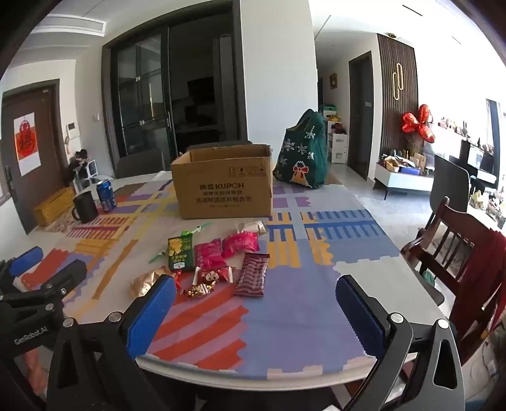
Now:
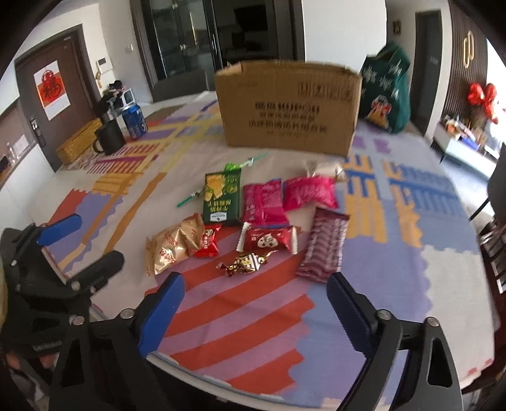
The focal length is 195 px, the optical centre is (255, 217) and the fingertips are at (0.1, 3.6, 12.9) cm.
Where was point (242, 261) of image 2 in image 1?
[197, 288]
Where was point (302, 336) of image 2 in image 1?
[243, 330]
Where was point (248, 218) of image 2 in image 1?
[199, 265]
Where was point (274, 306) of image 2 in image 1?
[221, 314]
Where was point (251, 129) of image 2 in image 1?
[198, 205]
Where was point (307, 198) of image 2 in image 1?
[237, 247]
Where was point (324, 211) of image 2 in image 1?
[251, 254]
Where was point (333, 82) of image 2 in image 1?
[251, 163]
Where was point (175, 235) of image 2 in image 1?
[152, 274]
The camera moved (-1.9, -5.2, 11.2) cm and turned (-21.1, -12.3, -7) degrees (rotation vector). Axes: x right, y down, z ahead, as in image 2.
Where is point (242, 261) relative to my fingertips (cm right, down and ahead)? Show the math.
Match in image 1: (197, 288)
Lens distortion: too large to triangulate
Estimated depth ≈ 18.6 cm
Right of the camera = (x - centre x) × depth / focal length = (242 - 255) × 18.6 / 195 = -1.2 cm
Down from the camera = (y - centre y) × depth / focal length = (261 - 217) × 18.6 / 195 = 4.2 cm
From the fingertips = (right, down, depth) - fingertips = (-1.2, 4.2, 18.6) - (0.1, 3.6, 12.9) = (-1.3, 0.6, 5.7) cm
Between the fingers? no
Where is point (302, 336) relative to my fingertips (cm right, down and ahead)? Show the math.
Match in image 1: (243, 330)
Lens distortion: large, but it mostly cancels out here
Corrected for the turn = (243, 330) rotated by (21.1, 12.3, 7) degrees = (276, 248)
Parallax in y = 248 - 336 = -88 px
Pixels from centre = 248 - 217 = 31 px
Depth = (focal length × move down - pixels from centre × move ahead) / parallax = (195 × (-5.2) - 31 × 11.2) / (-88) = (-1014 - 347.2) / (-88) = -1361.2 / (-88) = 15.5 cm
Right of the camera ≈ 4.3 cm
Down from the camera ≈ 11.1 cm
From the fingertips = (right, down, depth) - fingertips = (4.3, 11.1, 15.5) - (0.1, 3.6, 12.9) = (4.2, 7.5, 2.6) cm
Between the fingers? no
